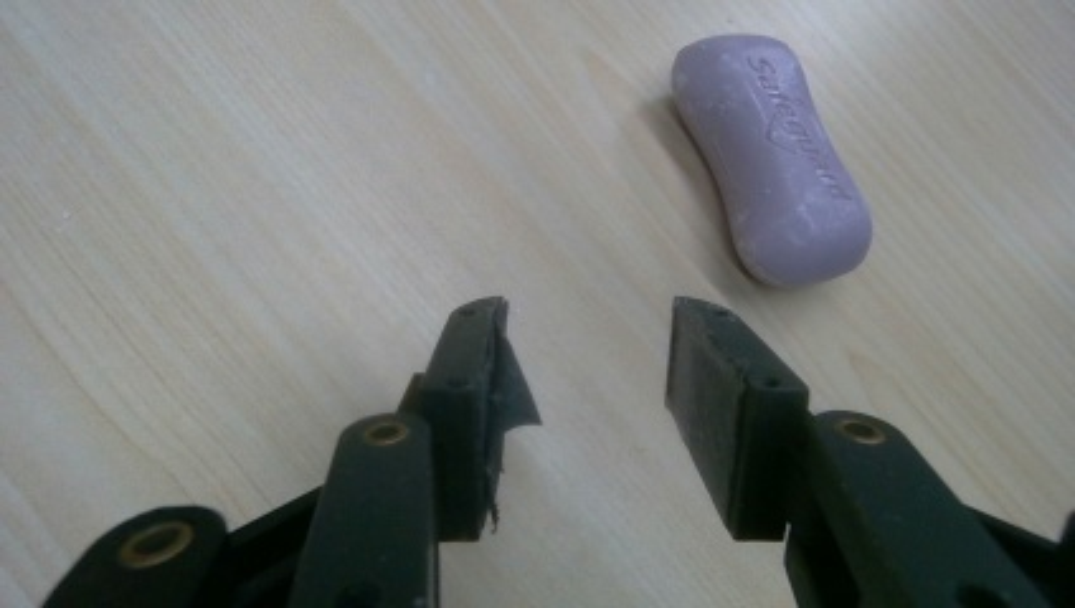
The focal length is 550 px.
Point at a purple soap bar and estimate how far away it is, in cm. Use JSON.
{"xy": [799, 224], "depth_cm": 17.1}
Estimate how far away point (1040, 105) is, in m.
0.29
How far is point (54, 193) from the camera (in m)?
0.14
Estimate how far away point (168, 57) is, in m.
0.15
